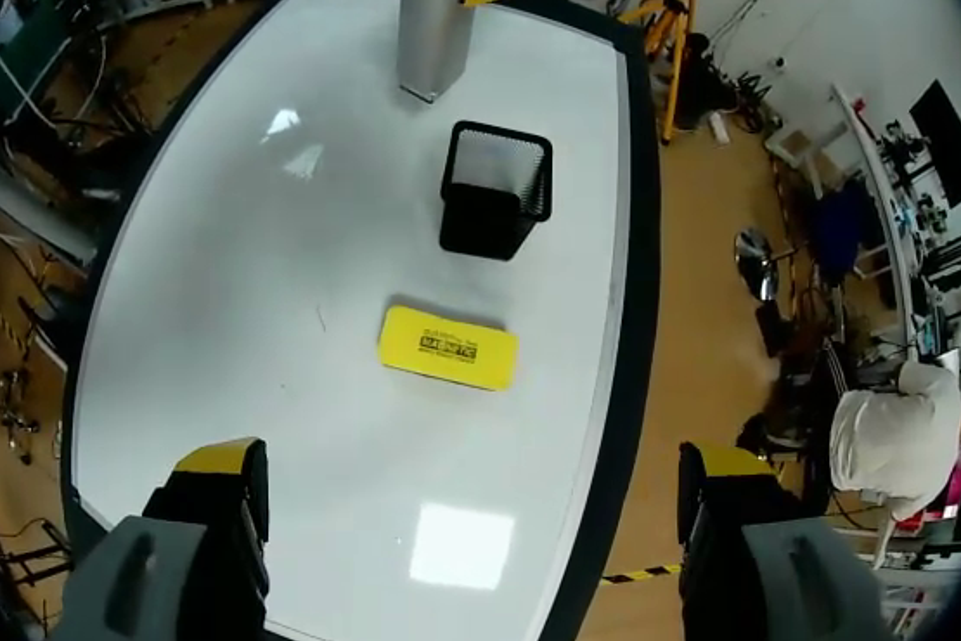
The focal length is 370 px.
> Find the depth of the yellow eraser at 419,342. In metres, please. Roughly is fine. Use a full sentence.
Relative to the camera, the yellow eraser at 419,342 sits at a depth of 0.29 m.
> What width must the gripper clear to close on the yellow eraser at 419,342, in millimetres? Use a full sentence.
The estimated width of the yellow eraser at 419,342 is 47 mm.
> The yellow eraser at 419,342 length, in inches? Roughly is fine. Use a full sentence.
Measured end to end, the yellow eraser at 419,342 is approximately 4 in.
